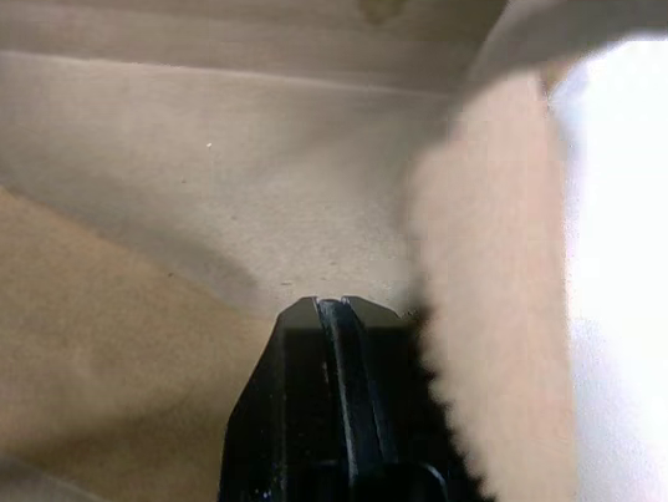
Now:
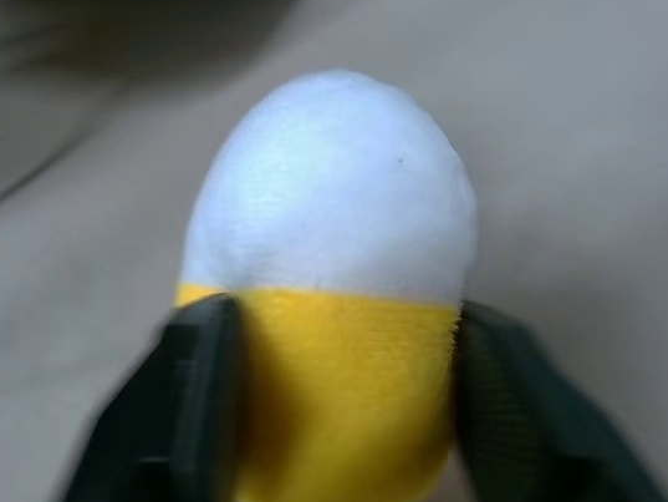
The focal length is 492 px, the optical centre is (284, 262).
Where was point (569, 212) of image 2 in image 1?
out of view
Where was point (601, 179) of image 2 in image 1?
out of view
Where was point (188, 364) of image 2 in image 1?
on the gripper
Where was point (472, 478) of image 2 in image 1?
on the gripper
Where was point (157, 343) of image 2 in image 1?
on the gripper
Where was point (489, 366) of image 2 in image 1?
on the gripper
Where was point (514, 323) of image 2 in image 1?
on the gripper
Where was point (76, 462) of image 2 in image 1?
on the gripper
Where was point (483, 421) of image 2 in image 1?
on the gripper
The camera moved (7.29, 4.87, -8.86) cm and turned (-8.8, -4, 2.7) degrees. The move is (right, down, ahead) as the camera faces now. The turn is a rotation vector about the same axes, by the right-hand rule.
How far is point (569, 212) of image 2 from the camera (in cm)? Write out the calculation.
Same point in image 1: out of view, so can't triangulate
Estimated depth ≈ 12.5 cm
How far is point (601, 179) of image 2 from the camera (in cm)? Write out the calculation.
Same point in image 1: out of view, so can't triangulate
Estimated depth ≈ 12.9 cm
